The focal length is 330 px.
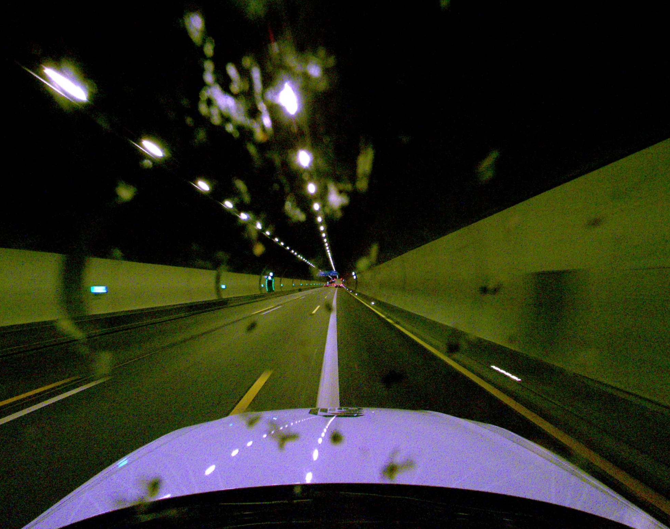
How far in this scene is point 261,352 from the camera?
23.7ft

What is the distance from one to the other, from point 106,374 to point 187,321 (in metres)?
8.58

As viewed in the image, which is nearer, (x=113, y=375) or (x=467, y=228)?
(x=113, y=375)

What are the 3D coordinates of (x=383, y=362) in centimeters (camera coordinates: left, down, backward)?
(-92, 186, -626)

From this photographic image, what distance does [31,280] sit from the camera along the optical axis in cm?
1387

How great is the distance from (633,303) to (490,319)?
12.6 feet

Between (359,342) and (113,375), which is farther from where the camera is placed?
(359,342)

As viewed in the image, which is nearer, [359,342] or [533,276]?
[533,276]

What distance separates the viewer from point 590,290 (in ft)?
16.7

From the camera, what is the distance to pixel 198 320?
13.9 metres

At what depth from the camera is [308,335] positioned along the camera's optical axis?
957 centimetres

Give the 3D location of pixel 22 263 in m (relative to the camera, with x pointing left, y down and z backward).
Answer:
(12.82, -0.05, -13.45)

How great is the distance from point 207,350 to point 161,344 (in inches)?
65.4

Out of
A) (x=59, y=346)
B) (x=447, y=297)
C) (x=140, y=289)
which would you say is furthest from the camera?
(x=140, y=289)

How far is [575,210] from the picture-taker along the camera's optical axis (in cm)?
538

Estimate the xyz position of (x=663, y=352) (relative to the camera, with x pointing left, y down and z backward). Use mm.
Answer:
(-3798, 1014, -3828)

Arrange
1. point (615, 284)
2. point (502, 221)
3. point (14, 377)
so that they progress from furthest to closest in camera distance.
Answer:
point (502, 221) → point (14, 377) → point (615, 284)

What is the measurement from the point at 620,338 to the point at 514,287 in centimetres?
288

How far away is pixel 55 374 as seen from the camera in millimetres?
5484

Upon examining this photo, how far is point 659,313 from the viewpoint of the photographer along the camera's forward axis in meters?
3.96

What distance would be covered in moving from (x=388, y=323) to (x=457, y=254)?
364cm

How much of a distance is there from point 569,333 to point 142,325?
1303 cm

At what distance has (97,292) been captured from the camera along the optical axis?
17.7m
